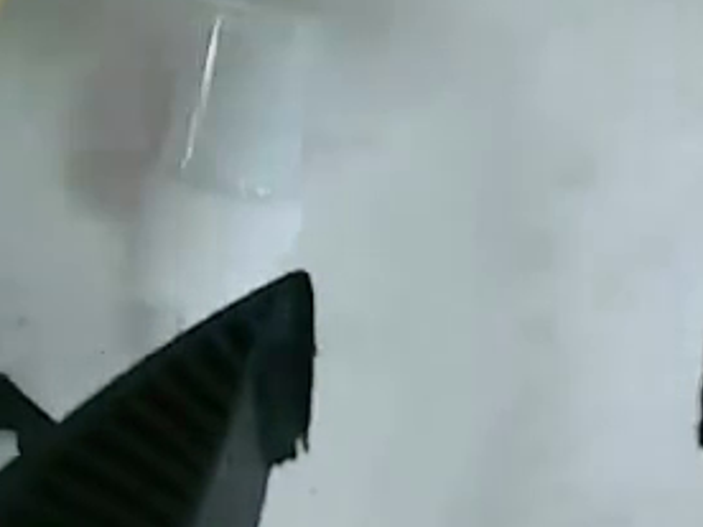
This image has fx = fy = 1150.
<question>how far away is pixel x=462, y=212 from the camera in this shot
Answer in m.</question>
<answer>About 0.176 m from the camera.</answer>
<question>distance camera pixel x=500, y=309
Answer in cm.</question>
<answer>Around 18.1 cm.</answer>
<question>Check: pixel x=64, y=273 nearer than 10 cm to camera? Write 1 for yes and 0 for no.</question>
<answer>0</answer>
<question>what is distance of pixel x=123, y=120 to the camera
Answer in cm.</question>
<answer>About 17.5 cm.</answer>
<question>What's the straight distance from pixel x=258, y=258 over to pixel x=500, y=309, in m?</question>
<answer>Just about 0.039 m.</answer>
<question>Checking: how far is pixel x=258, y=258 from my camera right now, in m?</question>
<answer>Maybe 0.180 m.</answer>
